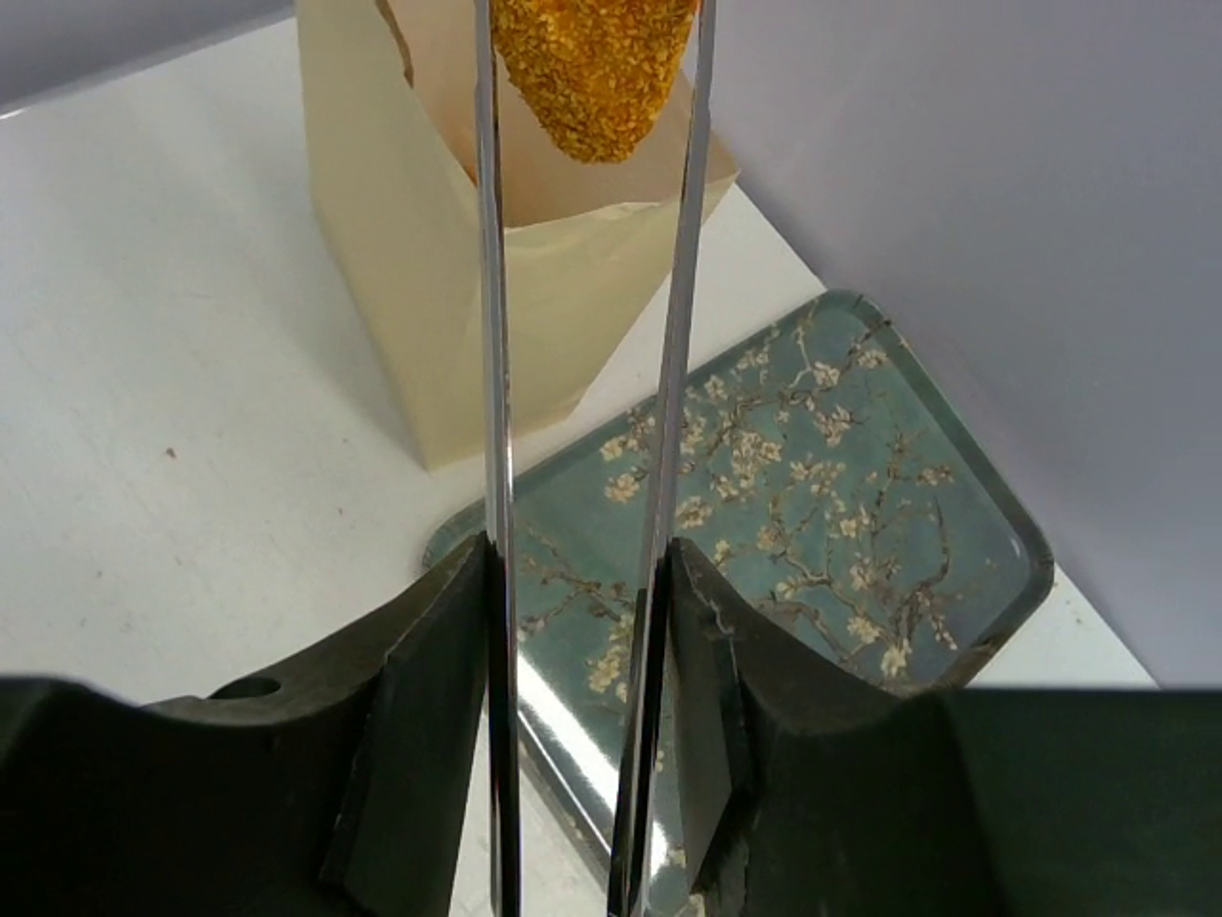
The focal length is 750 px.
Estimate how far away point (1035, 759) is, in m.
0.032
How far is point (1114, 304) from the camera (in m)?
0.492
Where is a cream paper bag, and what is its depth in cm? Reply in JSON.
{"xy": [388, 106], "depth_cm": 29.1}
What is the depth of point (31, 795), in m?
0.034
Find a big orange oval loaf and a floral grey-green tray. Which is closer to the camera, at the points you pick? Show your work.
Big orange oval loaf: pixel (592, 65), depth ≈ 21.7 cm
Floral grey-green tray: pixel (837, 491), depth ≈ 58.2 cm
Compare the depths: 21.7 < 58.2
Answer: big orange oval loaf
